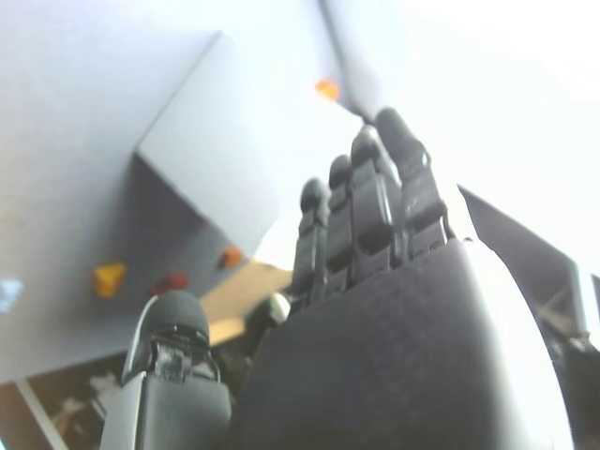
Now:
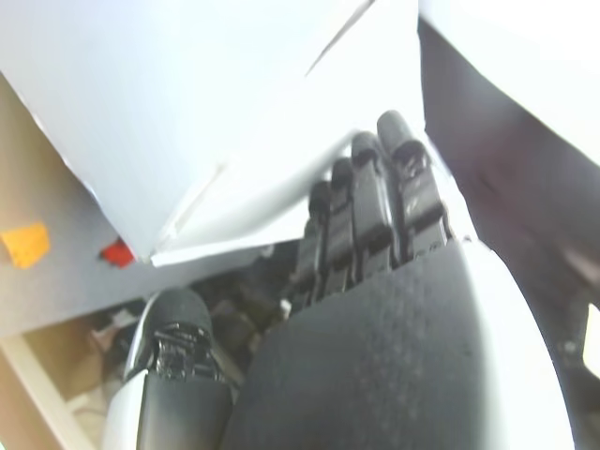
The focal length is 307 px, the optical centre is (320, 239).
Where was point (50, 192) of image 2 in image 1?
[135, 240]
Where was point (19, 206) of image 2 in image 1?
[115, 249]
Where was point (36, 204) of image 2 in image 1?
[124, 249]
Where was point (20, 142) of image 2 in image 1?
[133, 205]
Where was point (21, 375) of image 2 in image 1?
[39, 424]
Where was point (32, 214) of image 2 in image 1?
[119, 256]
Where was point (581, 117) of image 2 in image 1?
[486, 183]
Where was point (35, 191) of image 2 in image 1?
[127, 239]
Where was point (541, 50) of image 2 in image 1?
[451, 144]
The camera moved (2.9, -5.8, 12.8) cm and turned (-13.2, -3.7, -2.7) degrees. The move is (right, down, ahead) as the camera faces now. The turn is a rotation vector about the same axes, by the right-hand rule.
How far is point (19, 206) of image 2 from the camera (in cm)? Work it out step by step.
In image 1: (115, 249)
Lens distortion: too large to triangulate
Depth by eye ≈ 25.0 cm
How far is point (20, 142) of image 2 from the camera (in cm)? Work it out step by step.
In image 1: (133, 205)
Lens distortion: too large to triangulate
Depth by eye ≈ 21.2 cm
